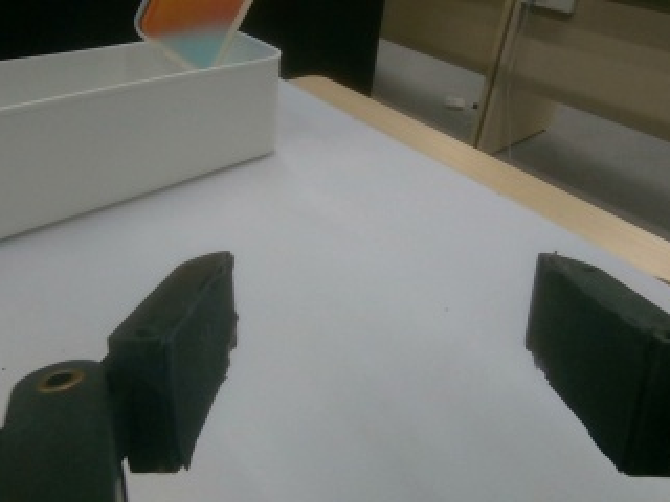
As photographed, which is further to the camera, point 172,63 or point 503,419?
point 172,63

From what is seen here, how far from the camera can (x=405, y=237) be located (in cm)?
35.7

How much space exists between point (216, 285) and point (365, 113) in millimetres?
555

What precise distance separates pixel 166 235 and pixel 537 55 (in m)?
1.650

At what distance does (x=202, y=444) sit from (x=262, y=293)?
105 millimetres

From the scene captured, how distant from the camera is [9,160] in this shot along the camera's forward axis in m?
0.303

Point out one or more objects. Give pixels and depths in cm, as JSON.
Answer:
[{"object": "bin", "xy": [76, 134], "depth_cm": 32.1}]

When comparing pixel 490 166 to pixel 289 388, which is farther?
pixel 490 166

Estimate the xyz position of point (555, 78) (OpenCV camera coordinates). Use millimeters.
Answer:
(772, -604, 1573)

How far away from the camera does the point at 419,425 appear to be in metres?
0.235

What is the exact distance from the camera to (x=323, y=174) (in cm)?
42.3

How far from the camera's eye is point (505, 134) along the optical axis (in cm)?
199.4

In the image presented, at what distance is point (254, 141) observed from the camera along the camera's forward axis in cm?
42.5

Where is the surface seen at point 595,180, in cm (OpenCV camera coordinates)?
(107.8, -29.1, 186.2)

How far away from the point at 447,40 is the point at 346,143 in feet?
5.261

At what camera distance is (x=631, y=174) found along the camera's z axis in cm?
191.7

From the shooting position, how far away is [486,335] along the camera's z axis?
0.283 m

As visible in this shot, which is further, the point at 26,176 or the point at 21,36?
the point at 21,36
